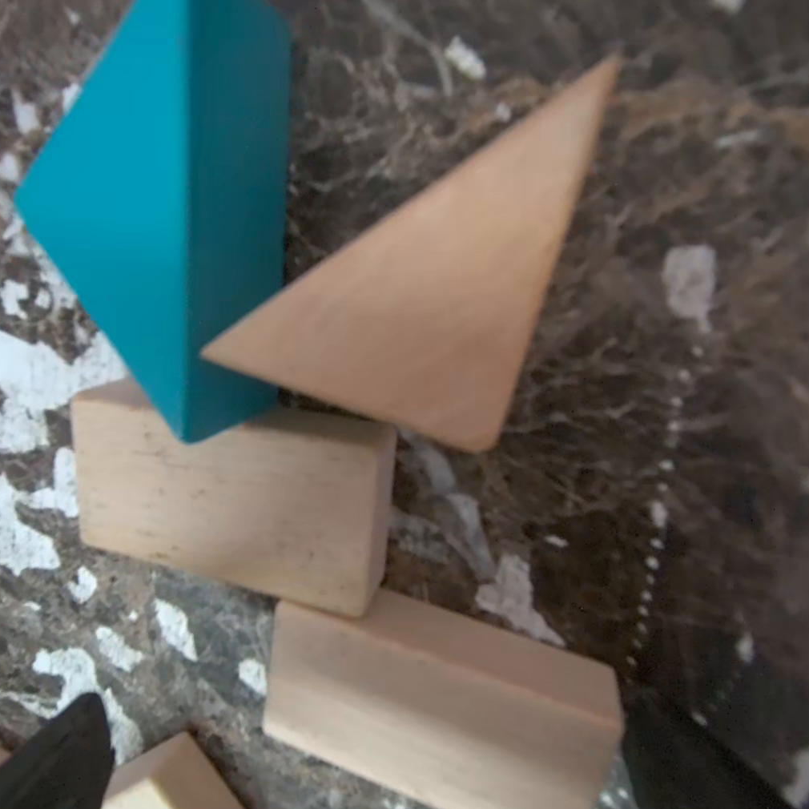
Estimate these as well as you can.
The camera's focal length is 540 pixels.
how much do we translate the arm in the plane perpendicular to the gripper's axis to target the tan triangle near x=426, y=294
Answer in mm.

Right 6 mm and up 72 mm.

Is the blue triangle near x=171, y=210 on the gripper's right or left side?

Left.

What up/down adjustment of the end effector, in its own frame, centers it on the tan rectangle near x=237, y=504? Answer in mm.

Up 32 mm.

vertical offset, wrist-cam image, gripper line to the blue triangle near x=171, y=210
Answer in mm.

Up 79 mm.

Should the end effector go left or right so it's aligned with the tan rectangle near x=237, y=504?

Left.

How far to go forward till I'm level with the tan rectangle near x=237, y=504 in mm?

17 mm.

